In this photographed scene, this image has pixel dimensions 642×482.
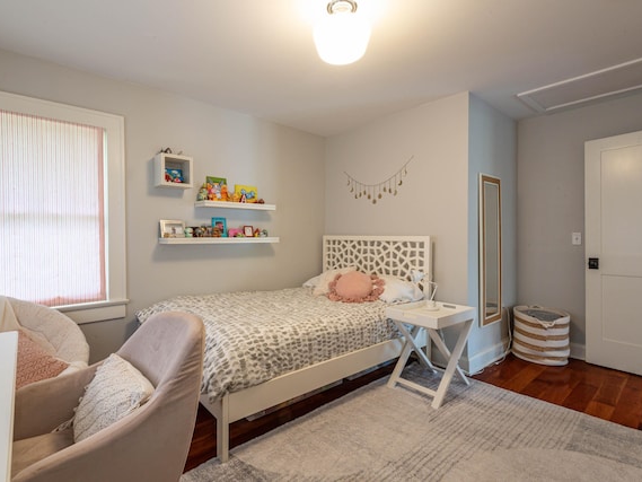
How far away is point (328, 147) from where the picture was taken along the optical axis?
405 cm

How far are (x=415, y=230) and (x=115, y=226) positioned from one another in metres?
2.54

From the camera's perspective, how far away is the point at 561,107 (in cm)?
318

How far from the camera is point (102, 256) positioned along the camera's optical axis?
251 cm

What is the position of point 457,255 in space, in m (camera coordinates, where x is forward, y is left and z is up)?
(2.88, -1.16, -0.12)

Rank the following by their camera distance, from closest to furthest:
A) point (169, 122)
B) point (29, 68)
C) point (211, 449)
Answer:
point (211, 449) → point (29, 68) → point (169, 122)

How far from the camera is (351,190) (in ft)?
12.4

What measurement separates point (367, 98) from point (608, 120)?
2174 mm

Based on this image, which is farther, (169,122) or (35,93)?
(169,122)

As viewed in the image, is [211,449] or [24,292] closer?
[211,449]

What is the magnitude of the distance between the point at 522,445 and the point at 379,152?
2.64 meters

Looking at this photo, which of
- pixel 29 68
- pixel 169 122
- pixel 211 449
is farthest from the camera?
pixel 169 122

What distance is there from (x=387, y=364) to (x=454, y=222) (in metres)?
1.40

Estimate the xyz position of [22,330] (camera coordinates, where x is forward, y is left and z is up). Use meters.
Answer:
(1.90, 1.74, -0.52)

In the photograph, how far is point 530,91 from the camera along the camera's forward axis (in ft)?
9.29

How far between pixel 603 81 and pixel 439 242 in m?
1.71

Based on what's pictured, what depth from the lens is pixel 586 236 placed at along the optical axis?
3.08 metres

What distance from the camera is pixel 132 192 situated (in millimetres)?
2618

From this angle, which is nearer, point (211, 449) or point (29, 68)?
point (211, 449)

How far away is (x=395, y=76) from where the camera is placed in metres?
2.54

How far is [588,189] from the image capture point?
307cm

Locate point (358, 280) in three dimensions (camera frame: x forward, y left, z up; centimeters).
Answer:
(301, -33, -35)

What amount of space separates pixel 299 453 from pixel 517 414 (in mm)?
1438
